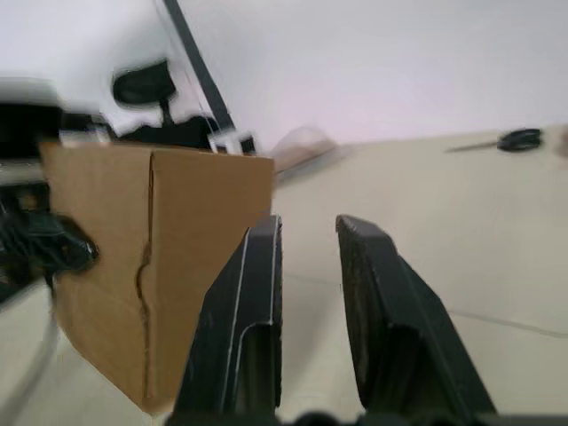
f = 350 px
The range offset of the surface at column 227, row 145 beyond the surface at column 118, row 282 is 750 mm.
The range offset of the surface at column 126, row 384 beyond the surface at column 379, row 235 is 66 mm.
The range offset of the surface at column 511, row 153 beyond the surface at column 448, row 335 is 446 mm.
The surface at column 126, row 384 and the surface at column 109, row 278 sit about 45 mm from each other.
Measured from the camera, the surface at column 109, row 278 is 148 mm away.
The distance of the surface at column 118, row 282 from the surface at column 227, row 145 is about 782 mm.
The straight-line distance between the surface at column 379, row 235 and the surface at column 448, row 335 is 25 mm.
